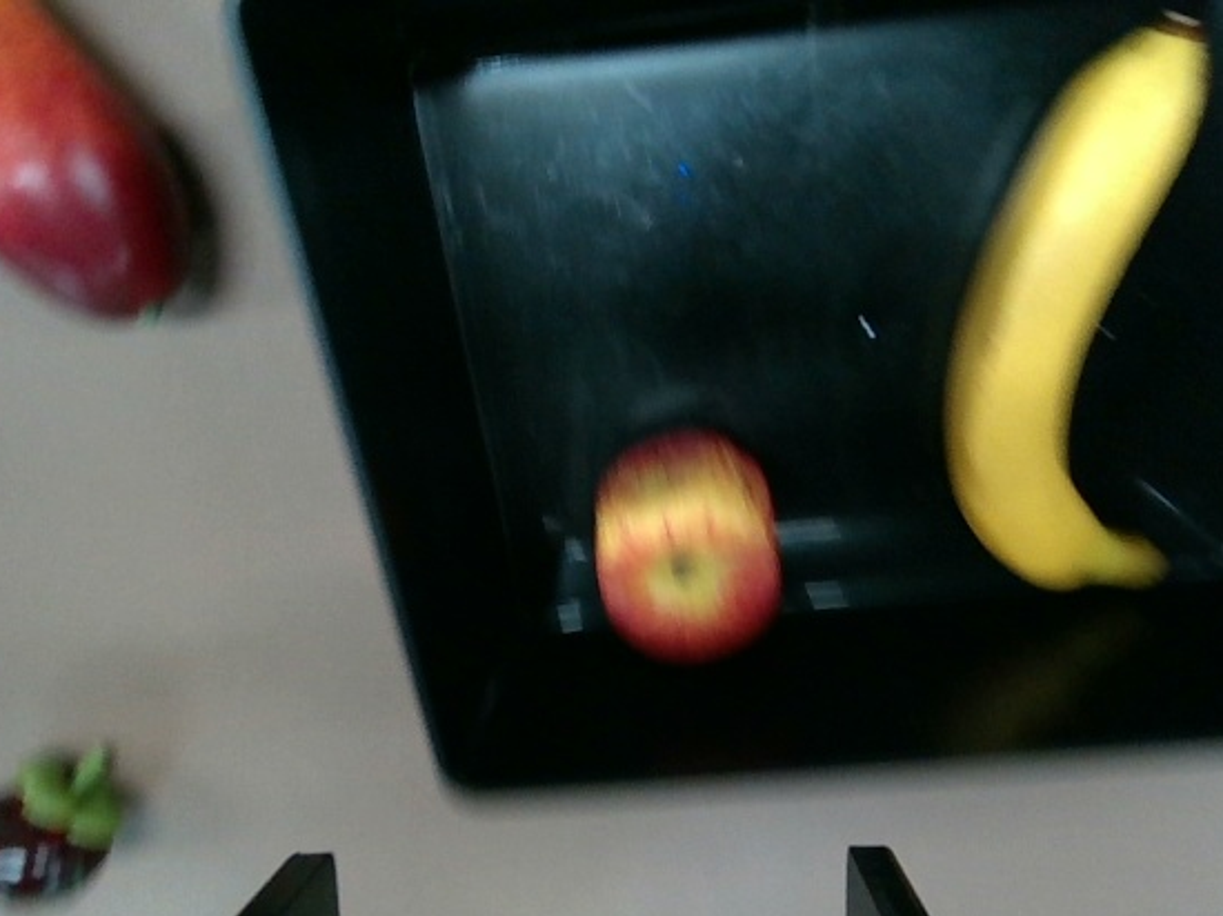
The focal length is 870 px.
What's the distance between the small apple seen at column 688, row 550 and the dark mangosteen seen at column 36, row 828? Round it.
Around 33 cm
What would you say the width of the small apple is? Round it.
Around 6 cm
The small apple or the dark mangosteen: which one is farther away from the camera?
The dark mangosteen
